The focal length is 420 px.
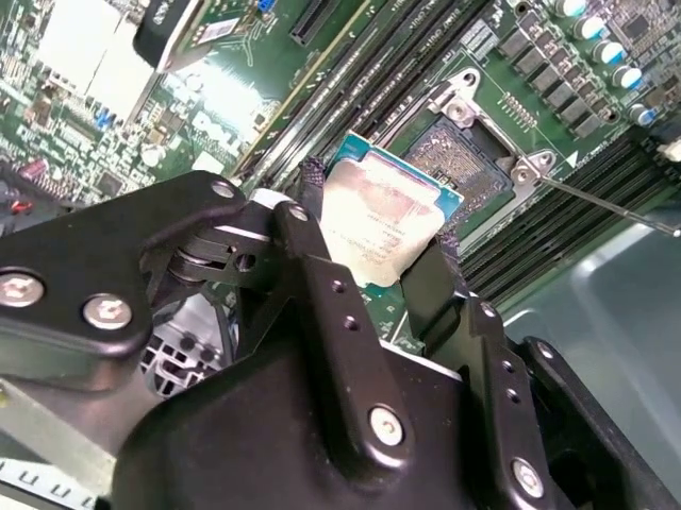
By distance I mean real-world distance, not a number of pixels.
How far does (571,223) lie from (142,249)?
0.212 meters

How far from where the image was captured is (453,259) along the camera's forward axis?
0.141 m

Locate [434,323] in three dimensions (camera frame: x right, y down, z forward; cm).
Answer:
(2.9, 2.2, 12.9)

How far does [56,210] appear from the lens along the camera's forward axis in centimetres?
22.8

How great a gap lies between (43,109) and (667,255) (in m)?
0.310

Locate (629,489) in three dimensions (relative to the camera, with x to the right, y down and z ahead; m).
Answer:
(0.054, 0.044, 0.077)

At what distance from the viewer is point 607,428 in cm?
9.1

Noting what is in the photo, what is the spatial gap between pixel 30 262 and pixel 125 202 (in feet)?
0.082

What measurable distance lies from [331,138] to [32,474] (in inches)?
9.86

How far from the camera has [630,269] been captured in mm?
210

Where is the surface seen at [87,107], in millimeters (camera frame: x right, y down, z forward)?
(-123, -71, 204)

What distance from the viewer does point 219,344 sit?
308mm

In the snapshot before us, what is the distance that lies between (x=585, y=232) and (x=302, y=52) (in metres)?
0.170

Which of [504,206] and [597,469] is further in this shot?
[504,206]

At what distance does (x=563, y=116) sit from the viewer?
0.612 feet

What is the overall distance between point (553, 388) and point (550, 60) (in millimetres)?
143

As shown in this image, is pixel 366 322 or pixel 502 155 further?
pixel 502 155

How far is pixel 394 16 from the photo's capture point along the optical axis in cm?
17.3

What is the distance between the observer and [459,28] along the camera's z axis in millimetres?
175

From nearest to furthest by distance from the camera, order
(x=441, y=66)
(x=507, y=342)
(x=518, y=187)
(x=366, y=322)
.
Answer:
1. (x=366, y=322)
2. (x=507, y=342)
3. (x=441, y=66)
4. (x=518, y=187)

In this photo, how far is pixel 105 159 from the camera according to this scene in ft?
0.718

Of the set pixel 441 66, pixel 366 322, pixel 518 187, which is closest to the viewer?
pixel 366 322

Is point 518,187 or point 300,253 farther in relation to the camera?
point 518,187
